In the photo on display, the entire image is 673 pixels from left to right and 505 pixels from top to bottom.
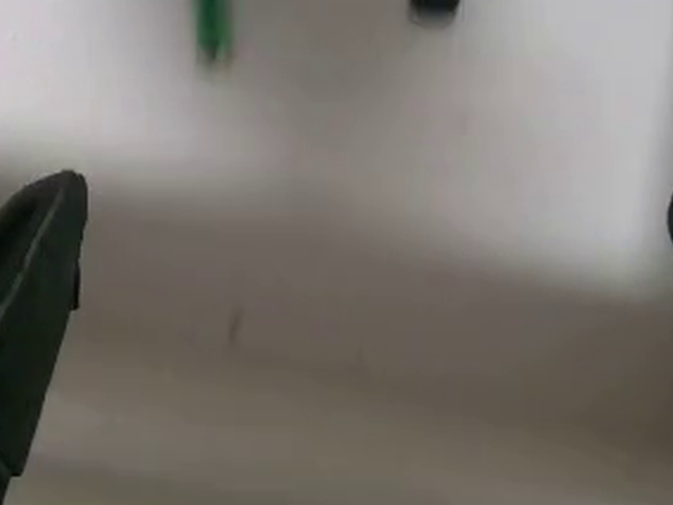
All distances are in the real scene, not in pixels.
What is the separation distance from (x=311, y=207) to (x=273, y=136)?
0.036 metres

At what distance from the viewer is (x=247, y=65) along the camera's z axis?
13.47 inches

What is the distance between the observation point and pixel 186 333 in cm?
34.6

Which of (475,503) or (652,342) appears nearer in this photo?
(475,503)

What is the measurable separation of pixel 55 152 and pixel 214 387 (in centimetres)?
13.0

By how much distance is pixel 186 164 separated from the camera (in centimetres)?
34.4

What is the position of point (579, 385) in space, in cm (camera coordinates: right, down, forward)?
(10.8, 5.9, 34.8)

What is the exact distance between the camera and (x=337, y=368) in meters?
0.346

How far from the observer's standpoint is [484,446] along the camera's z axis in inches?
11.62

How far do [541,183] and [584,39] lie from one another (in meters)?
0.067

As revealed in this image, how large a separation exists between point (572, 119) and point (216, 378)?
190 mm

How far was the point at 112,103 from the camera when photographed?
343 millimetres

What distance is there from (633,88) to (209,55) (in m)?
0.189

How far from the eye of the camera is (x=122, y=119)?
34.3 centimetres

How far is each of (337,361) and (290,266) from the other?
4.7 cm

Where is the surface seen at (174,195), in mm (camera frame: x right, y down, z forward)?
(-72, -26, 345)

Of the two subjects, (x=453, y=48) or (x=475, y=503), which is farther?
(x=453, y=48)

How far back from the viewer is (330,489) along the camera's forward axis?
0.231 metres

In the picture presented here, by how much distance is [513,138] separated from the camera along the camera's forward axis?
0.344 metres

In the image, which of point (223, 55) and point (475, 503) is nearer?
point (475, 503)

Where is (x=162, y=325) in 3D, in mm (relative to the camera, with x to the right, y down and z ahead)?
(-77, 32, 346)
